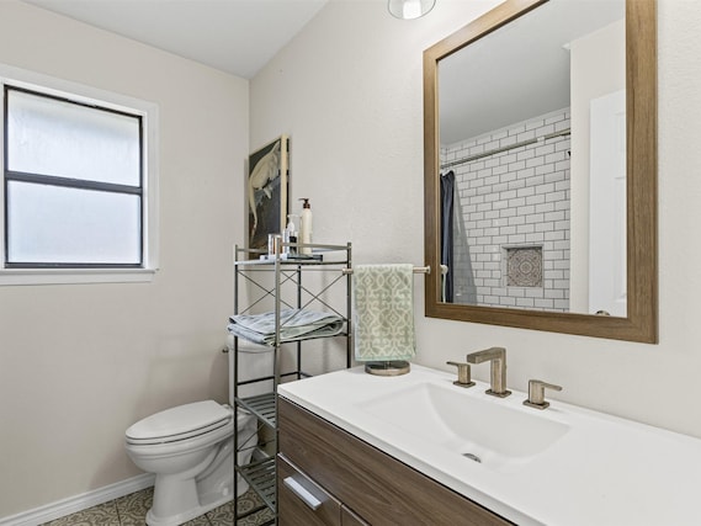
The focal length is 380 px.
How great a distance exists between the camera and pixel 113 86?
2.13 metres

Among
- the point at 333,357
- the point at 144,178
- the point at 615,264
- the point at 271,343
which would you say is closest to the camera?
the point at 615,264

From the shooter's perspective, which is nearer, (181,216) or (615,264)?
(615,264)

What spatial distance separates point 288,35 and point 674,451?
2333 mm

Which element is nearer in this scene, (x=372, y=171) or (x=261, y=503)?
(x=372, y=171)

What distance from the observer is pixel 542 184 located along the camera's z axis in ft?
3.49

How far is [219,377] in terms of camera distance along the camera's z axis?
97.8 inches

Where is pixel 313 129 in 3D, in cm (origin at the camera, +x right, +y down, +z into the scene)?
(-19, -68, 198)

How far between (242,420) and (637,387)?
1.75m

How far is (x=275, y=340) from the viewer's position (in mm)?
1444

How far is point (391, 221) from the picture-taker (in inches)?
60.0

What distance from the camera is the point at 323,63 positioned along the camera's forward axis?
190cm

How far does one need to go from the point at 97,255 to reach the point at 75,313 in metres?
0.34

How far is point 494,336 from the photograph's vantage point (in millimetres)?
1164

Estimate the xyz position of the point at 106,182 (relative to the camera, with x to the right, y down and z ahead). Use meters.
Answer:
(-1.38, -0.45, 2.18)

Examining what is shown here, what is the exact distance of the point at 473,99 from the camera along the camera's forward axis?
1250 millimetres

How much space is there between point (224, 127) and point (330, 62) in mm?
998

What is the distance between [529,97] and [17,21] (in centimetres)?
234

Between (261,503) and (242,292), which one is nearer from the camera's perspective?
(261,503)

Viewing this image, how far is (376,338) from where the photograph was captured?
133 centimetres

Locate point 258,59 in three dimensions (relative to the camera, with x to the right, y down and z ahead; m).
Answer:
(-0.57, -1.25, 2.36)

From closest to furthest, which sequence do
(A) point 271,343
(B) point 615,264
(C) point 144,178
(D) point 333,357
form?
(B) point 615,264 < (A) point 271,343 < (D) point 333,357 < (C) point 144,178

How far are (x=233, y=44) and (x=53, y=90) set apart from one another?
95cm
